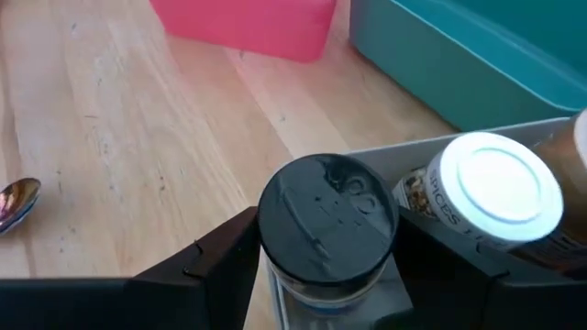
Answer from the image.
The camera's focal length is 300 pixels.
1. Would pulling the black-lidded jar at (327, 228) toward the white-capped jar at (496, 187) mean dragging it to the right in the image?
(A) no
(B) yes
B
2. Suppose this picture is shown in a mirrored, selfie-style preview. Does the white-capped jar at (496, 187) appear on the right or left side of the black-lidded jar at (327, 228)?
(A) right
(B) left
B
